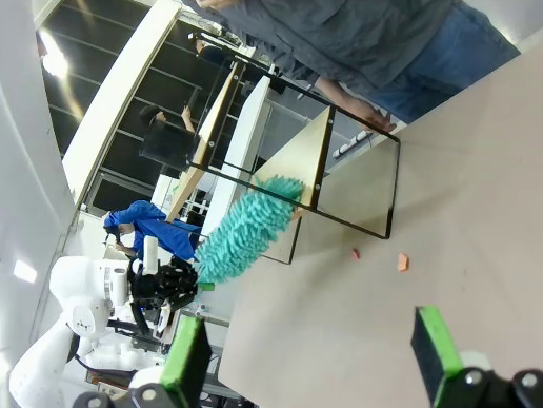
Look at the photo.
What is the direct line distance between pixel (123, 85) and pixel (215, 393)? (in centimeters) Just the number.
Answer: 431.8
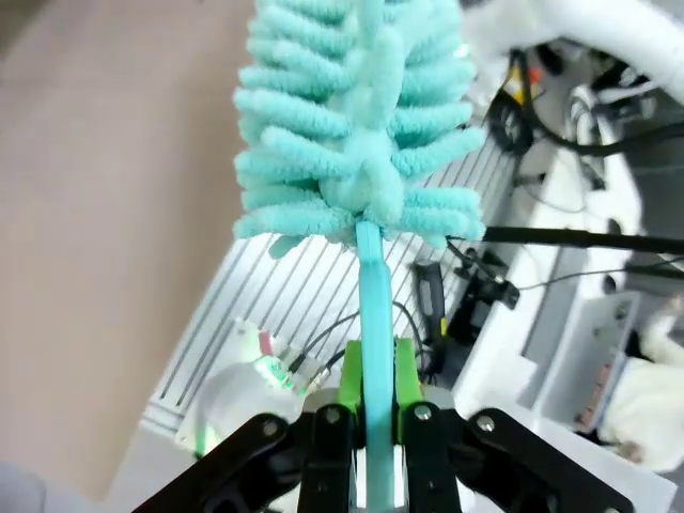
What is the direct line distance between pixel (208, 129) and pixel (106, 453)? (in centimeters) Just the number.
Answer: 42.4
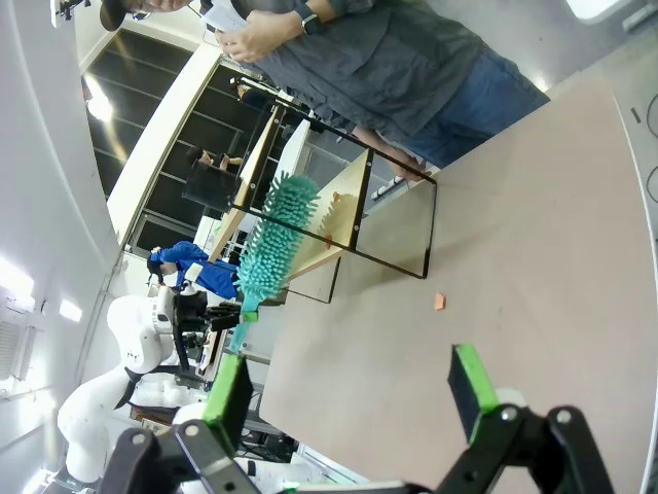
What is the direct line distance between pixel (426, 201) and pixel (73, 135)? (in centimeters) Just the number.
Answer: 284.7
